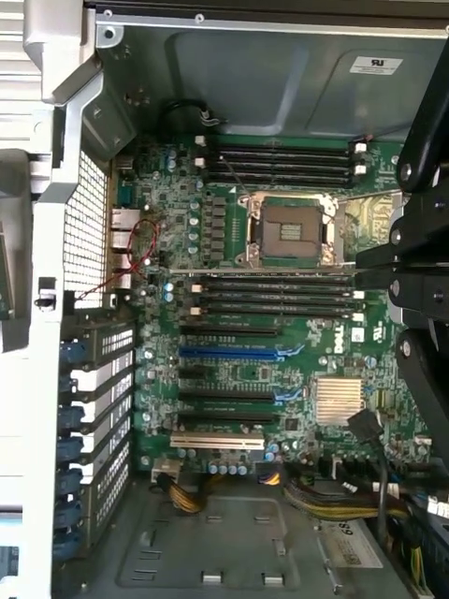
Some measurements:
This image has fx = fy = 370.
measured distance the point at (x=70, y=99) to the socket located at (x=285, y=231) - 8.2 in
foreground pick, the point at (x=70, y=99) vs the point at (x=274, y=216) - the point at (x=70, y=99)
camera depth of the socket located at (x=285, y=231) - 13.8 in
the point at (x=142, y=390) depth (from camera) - 13.7 in
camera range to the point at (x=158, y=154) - 13.8 in
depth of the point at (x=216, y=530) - 10.8 in
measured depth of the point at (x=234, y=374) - 13.8 in
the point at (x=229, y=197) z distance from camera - 13.8 in
